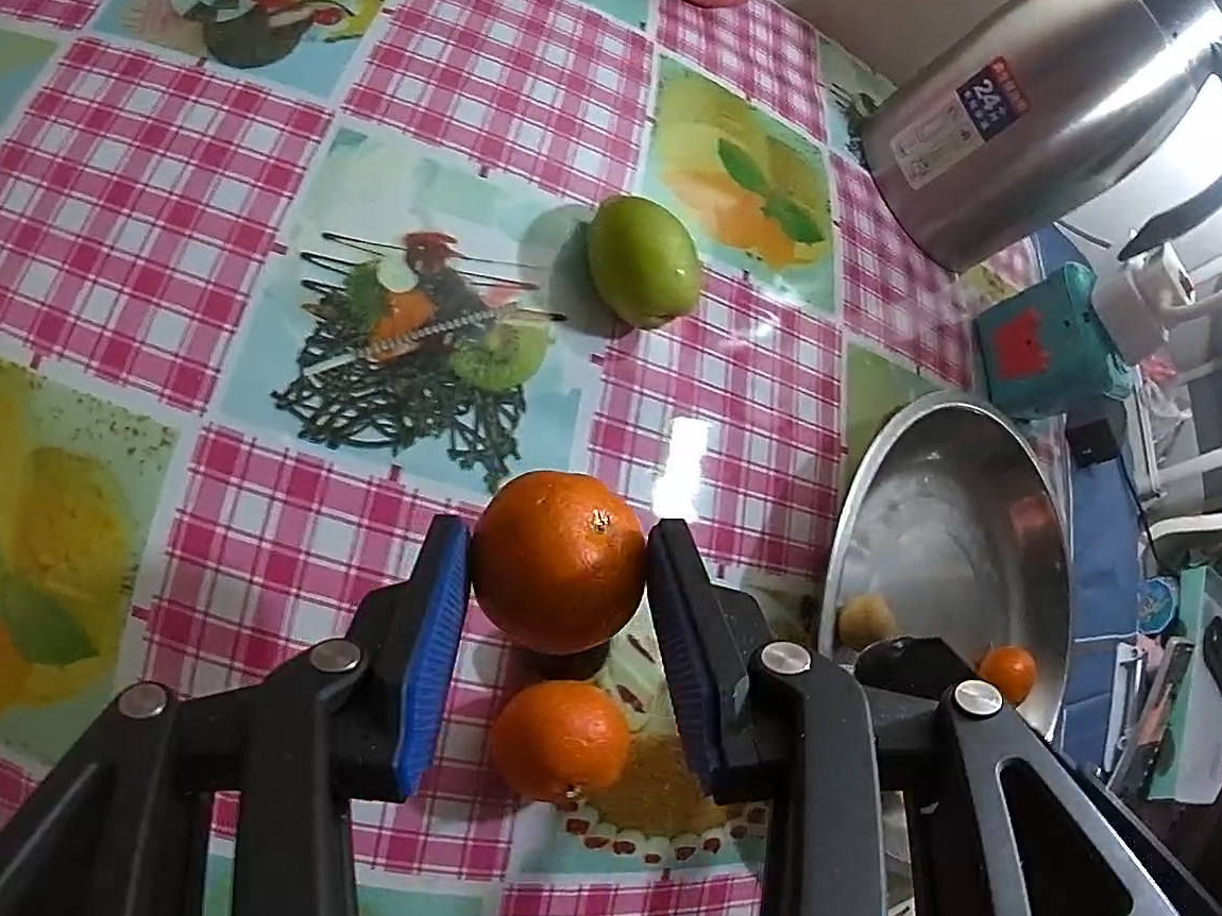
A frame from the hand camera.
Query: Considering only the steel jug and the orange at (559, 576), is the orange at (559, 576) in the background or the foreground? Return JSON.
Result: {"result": "the foreground"}
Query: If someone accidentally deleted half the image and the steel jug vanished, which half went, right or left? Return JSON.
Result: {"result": "right"}
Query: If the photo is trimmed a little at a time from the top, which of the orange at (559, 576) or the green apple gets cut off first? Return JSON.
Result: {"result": "the green apple"}
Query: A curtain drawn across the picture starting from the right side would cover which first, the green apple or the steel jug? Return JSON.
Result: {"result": "the steel jug"}
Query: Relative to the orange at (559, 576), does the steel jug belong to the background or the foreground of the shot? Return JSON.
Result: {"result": "the background"}
